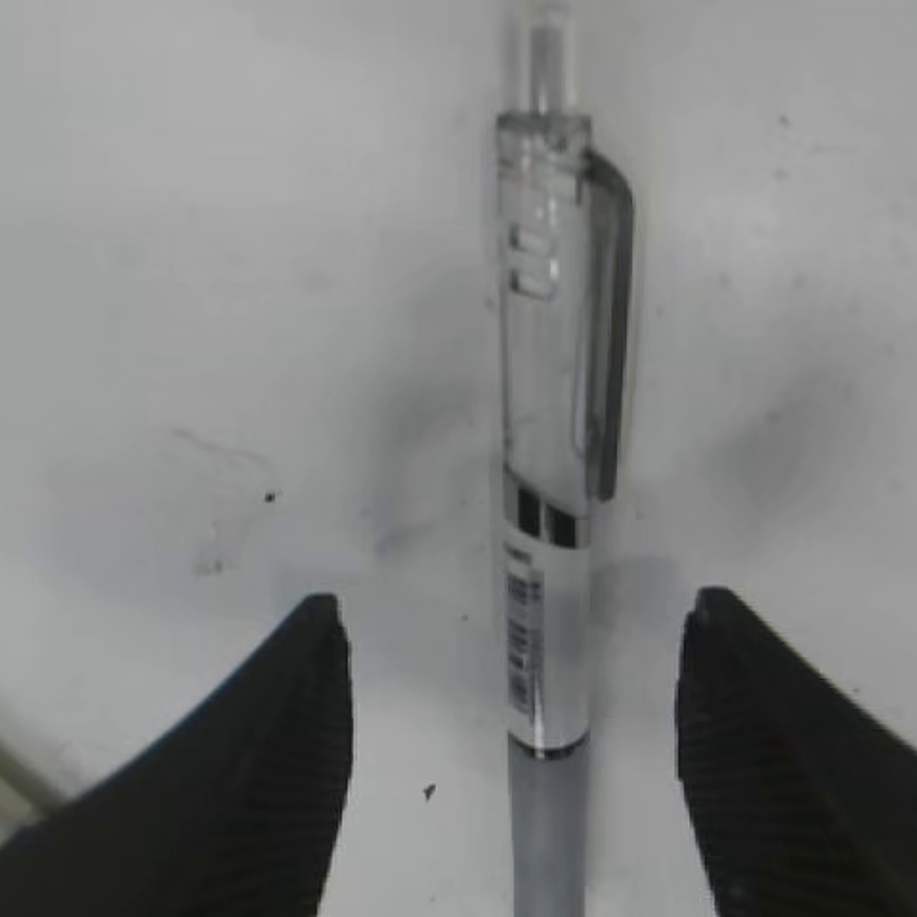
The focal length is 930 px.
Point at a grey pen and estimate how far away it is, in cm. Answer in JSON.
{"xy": [562, 199], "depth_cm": 10.3}
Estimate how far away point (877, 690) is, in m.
0.138
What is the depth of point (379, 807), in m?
0.151
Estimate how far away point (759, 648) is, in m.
0.099
